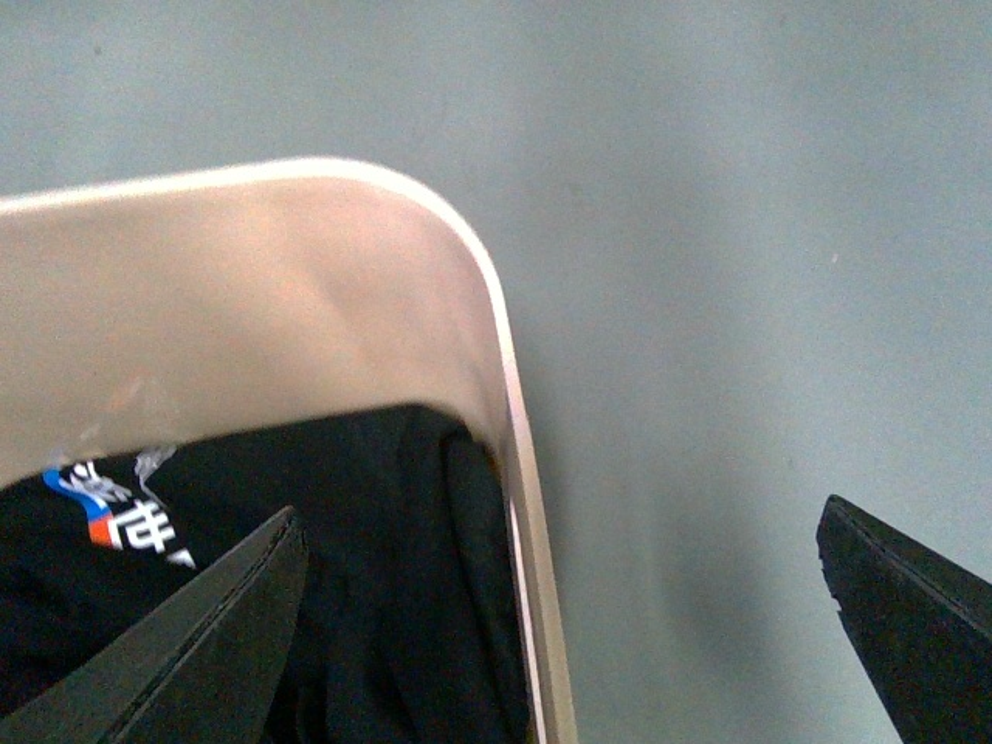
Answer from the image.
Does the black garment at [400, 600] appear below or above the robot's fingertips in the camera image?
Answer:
The black garment at [400, 600] appears below the robot's fingertips in the camera image.
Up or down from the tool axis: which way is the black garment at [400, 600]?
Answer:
To aim directly at the black garment at [400, 600], the end effector must shift, in its own frame, down.
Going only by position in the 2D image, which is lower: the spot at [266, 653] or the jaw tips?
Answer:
The spot at [266, 653] is lower in the 2D image.
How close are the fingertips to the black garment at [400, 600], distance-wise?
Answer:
Straight-line range from the fingertips to the black garment at [400, 600]: 184 millimeters.
